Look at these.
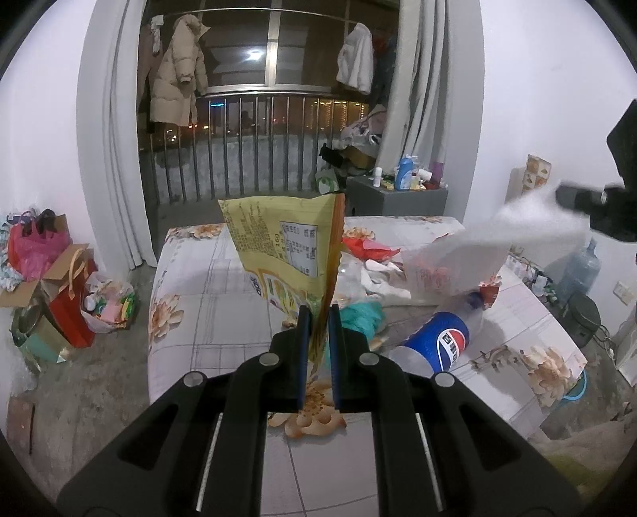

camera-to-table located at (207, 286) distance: 0.369 metres.
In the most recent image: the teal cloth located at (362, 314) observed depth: 0.268 metres.
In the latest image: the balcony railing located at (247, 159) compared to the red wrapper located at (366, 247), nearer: The red wrapper.
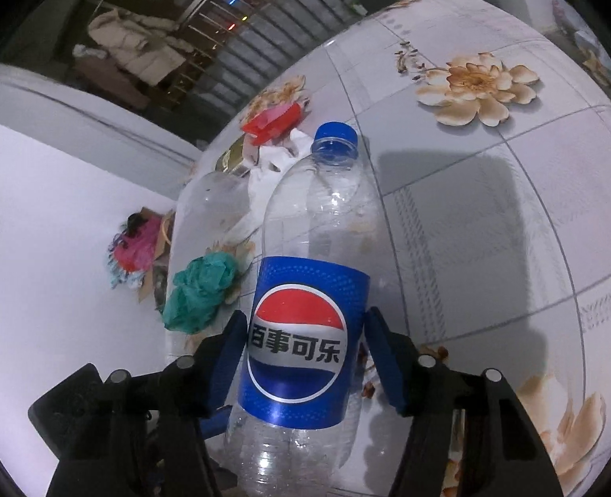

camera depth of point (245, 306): 0.230 metres.
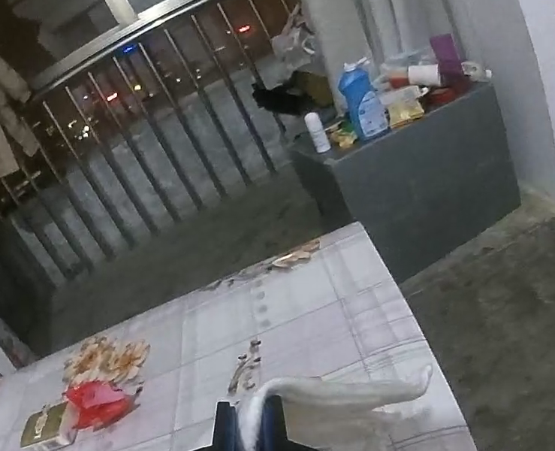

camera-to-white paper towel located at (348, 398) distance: 0.139 metres.
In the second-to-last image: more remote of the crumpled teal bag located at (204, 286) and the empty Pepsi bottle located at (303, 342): The crumpled teal bag.
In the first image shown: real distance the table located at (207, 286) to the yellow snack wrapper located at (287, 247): 0.309 metres.
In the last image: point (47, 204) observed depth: 2.404 metres.
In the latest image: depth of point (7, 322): 1.979 metres.
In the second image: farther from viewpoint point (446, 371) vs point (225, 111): Point (225, 111).
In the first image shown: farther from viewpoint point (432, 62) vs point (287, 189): Point (287, 189).
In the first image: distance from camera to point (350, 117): 2.259 metres.
